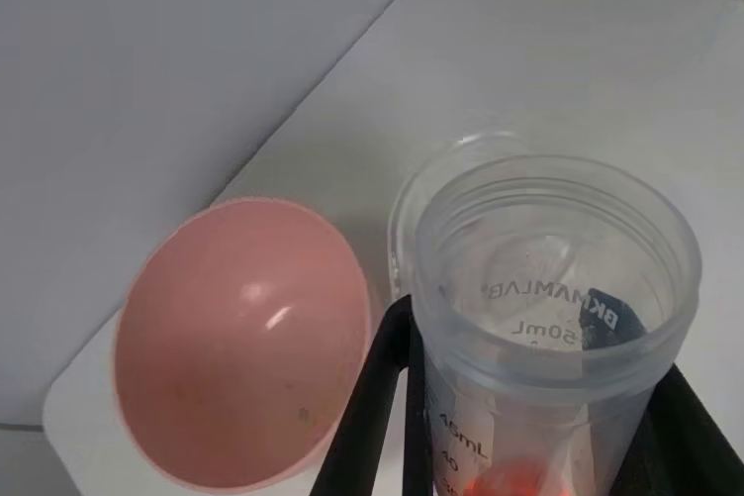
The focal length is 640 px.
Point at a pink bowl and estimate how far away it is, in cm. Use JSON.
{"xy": [245, 317], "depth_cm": 38.1}
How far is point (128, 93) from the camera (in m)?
0.339
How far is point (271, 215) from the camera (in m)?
0.329
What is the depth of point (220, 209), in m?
0.329
